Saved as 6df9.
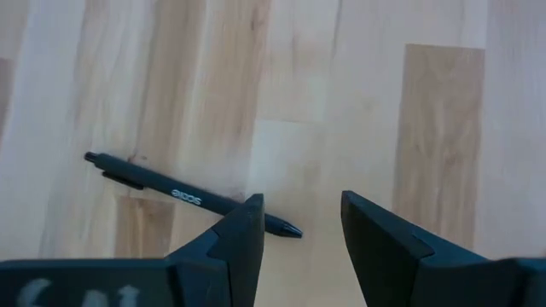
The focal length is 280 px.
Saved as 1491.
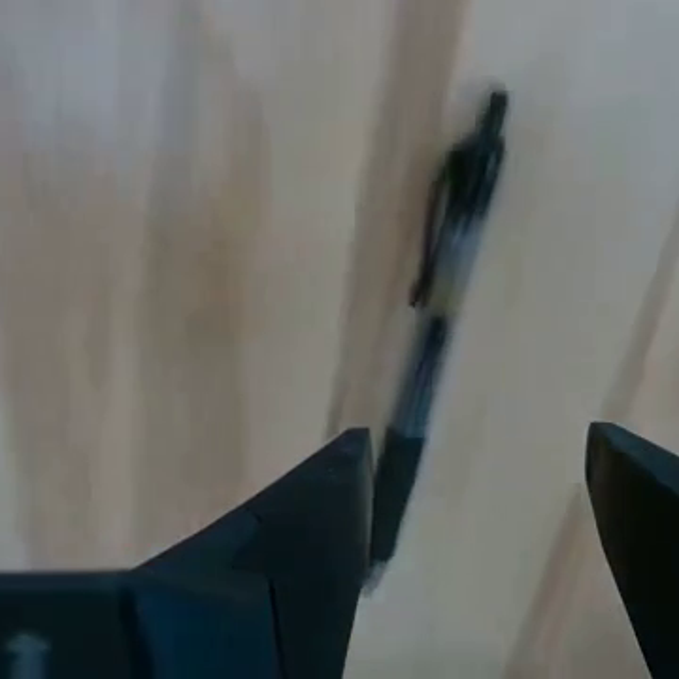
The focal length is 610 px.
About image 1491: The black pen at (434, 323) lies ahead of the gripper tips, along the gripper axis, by 2.3in.
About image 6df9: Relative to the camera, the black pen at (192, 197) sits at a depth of 6.5in.
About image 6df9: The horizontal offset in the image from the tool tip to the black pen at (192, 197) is 2.4in to the left.
